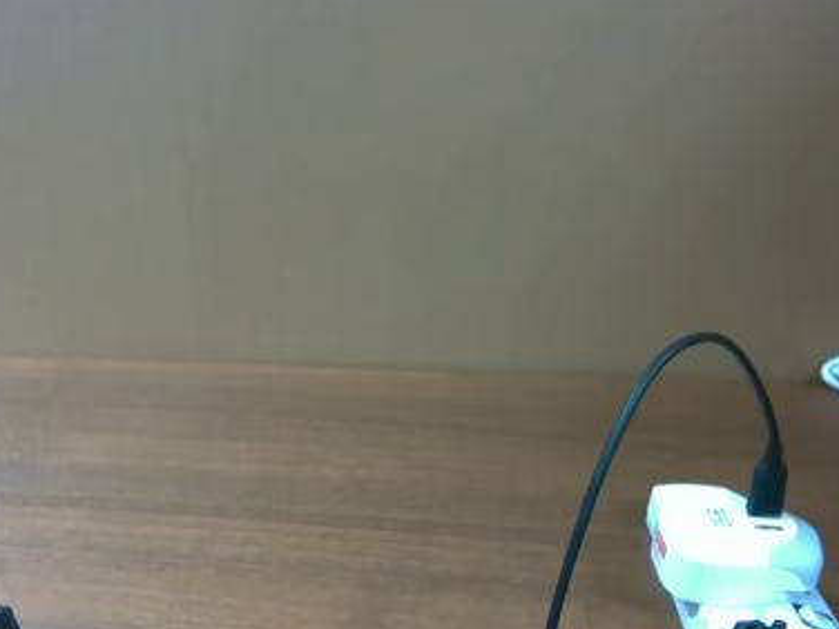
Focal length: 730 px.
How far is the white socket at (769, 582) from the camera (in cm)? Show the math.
True size ≈ 6.9 cm
Edge pixels: (680, 617), (823, 561)
Apparent size = √((823 − 680)² + (617 − 561)²) = 154 px
Distance from the camera = focal length × true size / apparent size = 730 × 6.9 / 154 = 32.7 cm
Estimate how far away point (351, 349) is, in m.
0.655
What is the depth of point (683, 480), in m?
0.481
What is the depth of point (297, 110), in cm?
57.1
